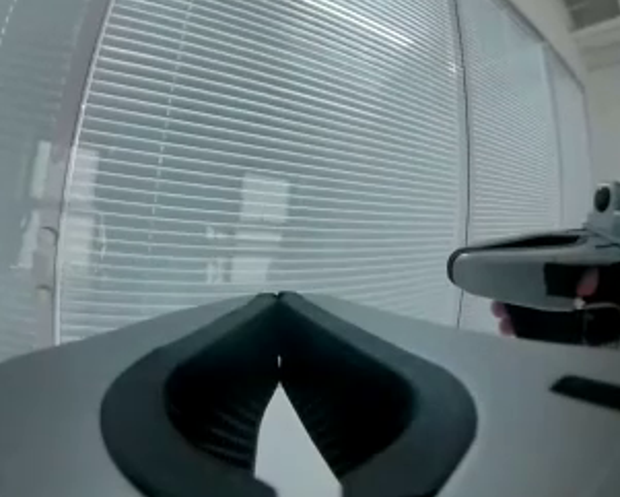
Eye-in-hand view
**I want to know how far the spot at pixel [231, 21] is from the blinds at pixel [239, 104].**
Roughly 18.8 cm in a straight line.

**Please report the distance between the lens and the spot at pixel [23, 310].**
Looks like 42.6 cm.

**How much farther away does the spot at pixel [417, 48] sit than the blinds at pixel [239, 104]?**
23.7 cm.

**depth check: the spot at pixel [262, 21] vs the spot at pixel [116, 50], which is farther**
Looks like the spot at pixel [262, 21].

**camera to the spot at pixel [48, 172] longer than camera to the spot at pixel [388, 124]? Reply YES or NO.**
NO

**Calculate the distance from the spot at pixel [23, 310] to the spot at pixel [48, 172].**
That's roughly 24.4 cm.

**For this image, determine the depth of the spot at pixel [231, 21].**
Maybe 51.3 cm.

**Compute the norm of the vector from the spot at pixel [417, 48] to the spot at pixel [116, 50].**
~83.8 cm

